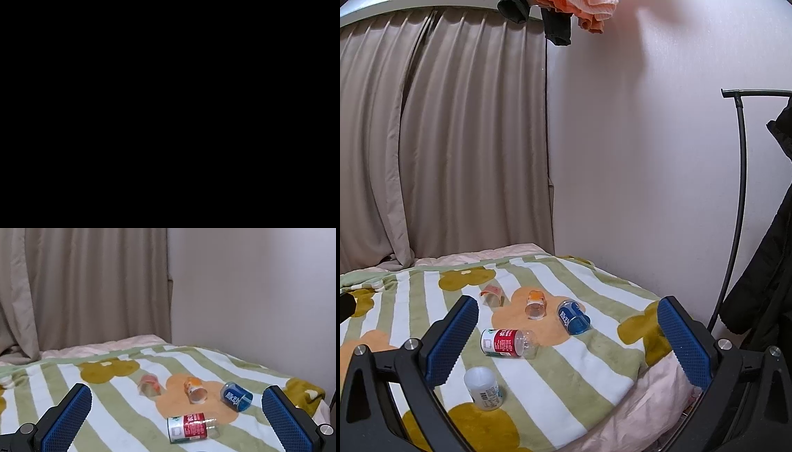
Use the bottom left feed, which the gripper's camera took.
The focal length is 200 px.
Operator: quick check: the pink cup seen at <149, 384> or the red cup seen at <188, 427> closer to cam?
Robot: red cup
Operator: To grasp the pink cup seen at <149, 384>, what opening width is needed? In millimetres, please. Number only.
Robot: 73
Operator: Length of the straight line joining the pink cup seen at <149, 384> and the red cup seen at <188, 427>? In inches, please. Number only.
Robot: 9.4
